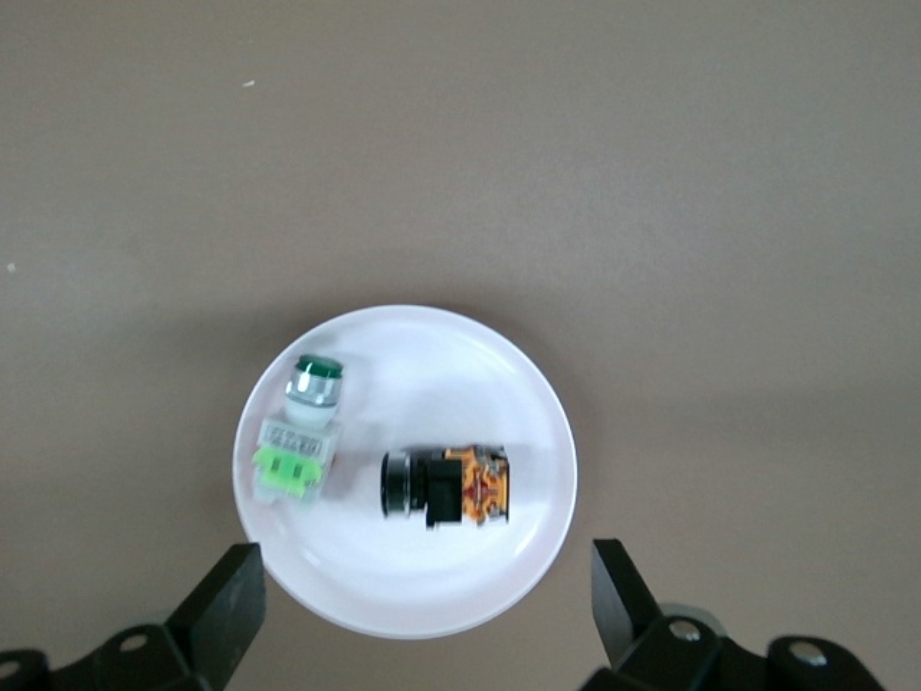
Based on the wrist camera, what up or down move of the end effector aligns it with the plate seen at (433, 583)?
9.6 cm down
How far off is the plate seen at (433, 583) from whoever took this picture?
32.4 cm
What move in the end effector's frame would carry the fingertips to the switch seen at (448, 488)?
0.4 cm to the right; 2.7 cm down; 12.1 cm forward
